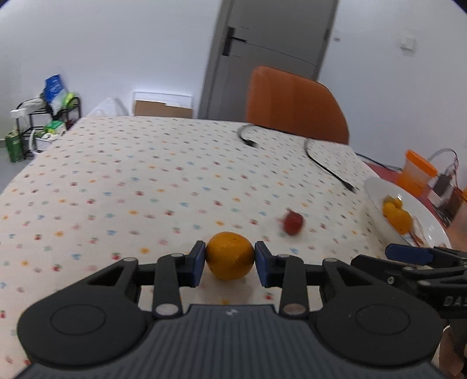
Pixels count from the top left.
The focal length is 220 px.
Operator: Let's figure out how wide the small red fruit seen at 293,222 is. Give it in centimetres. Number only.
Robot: 2.4
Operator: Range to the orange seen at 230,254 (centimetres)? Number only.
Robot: 13.5
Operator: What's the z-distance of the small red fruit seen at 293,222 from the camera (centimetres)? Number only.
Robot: 22.3
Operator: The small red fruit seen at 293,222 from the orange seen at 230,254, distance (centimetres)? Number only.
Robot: 11.1
